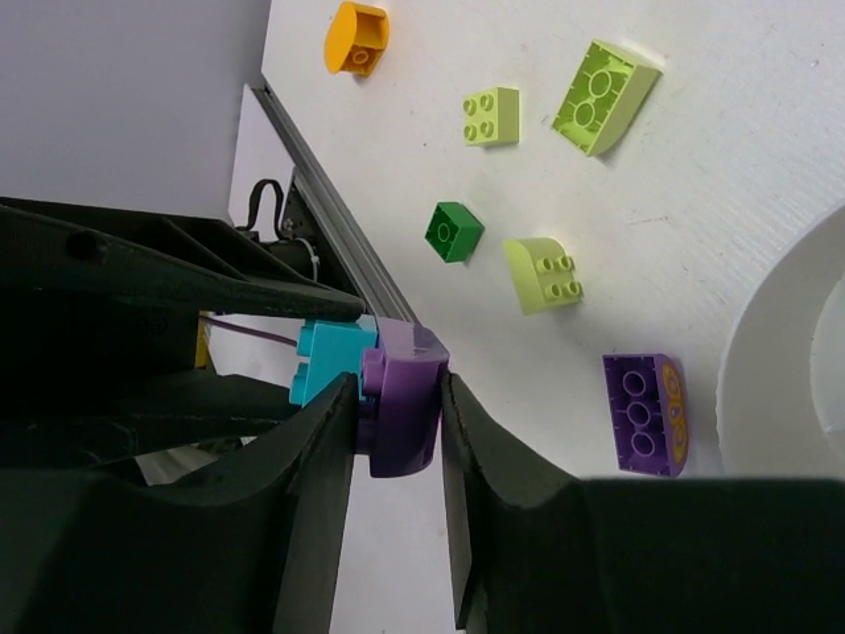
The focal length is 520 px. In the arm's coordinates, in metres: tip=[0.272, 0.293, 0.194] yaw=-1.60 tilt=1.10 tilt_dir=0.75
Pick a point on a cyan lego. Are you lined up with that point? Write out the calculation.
Cyan lego: at (333, 346)
Spot straight below the gripper: (704, 318)
Gap right in the picture ~ -0.019 m
Gap up in the picture ~ 0.007 m (measured parallel to the ground, though from here the point appears below the landing spot)
Picture right, in the arm's axes = (cos(yaw), sin(yaw)) = (cos(-1.60), sin(-1.60)) = (-0.029, -1.000)
Picture up, in the arm's axes = (-sin(yaw), cos(yaw)) = (1.000, -0.029)
Move = gap right * picture right + gap up * picture up = -0.019 * (-0.029, -1.000) + 0.007 * (1.000, -0.029) = (0.008, 0.019) m
Target = tip + move = (0.272, 0.293) + (0.008, 0.019) = (0.280, 0.312) m
Distance to move = sqrt(0.008**2 + 0.019**2) = 0.021 m
Lined up (within 0.02 m)? 0.021 >= 0.02, so no
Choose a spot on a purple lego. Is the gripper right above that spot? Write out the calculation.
Purple lego: at (643, 382)
Spot straight below the gripper: (704, 318)
Gap right in the picture ~ -0.017 m
Gap up in the picture ~ -0.034 m
Picture right, in the arm's axes = (cos(yaw), sin(yaw)) = (cos(-1.60), sin(-1.60)) = (-0.029, -1.000)
Picture up, in the arm's axes = (-sin(yaw), cos(yaw)) = (1.000, -0.029)
Move = gap right * picture right + gap up * picture up = -0.017 * (-0.029, -1.000) + (-0.034) * (1.000, -0.029) = (-0.034, 0.018) m
Target = tip + move = (0.272, 0.293) + (-0.034, 0.018) = (0.238, 0.311) m
Distance to move = sqrt((-0.034)**2 + 0.018**2) = 0.038 m
Lined up (within 0.02 m)? 0.038 >= 0.02, so no
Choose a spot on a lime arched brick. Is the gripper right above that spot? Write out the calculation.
Lime arched brick: at (614, 79)
Spot straight below the gripper: (704, 318)
Gap right in the picture ~ -0.044 m
Gap up in the picture ~ 0.114 m
Picture right, in the arm's axes = (cos(yaw), sin(yaw)) = (cos(-1.60), sin(-1.60)) = (-0.029, -1.000)
Picture up, in the arm's axes = (-sin(yaw), cos(yaw)) = (1.000, -0.029)
Move = gap right * picture right + gap up * picture up = -0.044 * (-0.029, -1.000) + 0.114 * (1.000, -0.029) = (0.115, 0.041) m
Target = tip + move = (0.272, 0.293) + (0.115, 0.041) = (0.387, 0.334) m
Distance to move = sqrt(0.115**2 + 0.041**2) = 0.122 m
Lined up (within 0.02 m)? 0.122 >= 0.02, so no
